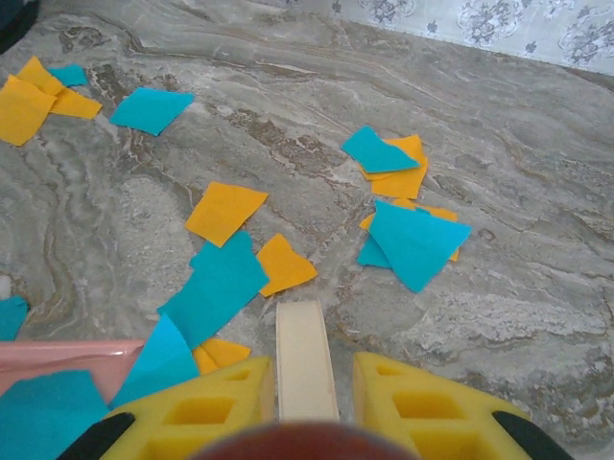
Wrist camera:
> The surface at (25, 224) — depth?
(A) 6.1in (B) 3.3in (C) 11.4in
(C)
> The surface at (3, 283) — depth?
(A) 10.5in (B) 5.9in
(A)
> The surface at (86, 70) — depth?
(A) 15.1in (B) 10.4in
(A)
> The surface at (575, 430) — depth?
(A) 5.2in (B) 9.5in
(B)
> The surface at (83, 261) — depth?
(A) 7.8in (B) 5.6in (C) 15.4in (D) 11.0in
(D)
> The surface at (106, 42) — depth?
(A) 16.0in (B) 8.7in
(A)
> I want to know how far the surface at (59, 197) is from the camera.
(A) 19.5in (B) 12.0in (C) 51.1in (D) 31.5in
(B)
